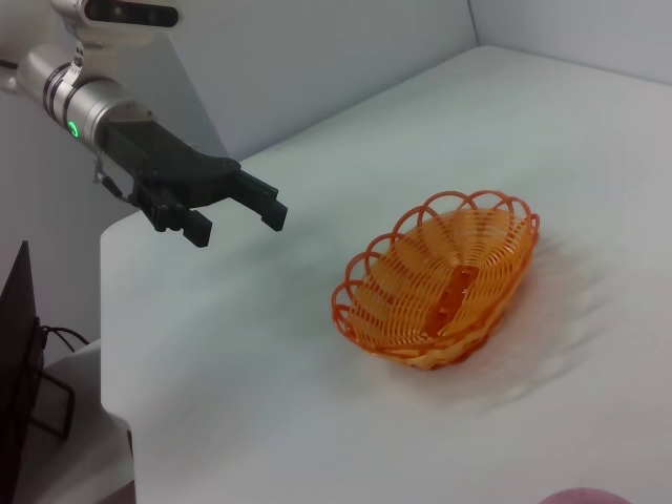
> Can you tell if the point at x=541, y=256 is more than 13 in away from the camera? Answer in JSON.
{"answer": true}
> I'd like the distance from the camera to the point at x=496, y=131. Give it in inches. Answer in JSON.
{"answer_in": 28.0}
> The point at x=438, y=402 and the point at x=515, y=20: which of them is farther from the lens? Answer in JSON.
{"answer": "point at x=515, y=20"}
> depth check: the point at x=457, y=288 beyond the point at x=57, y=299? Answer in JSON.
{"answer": false}
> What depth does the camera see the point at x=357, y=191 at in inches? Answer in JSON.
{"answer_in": 28.2}
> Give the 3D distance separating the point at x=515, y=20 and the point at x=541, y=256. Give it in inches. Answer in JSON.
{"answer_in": 19.4}
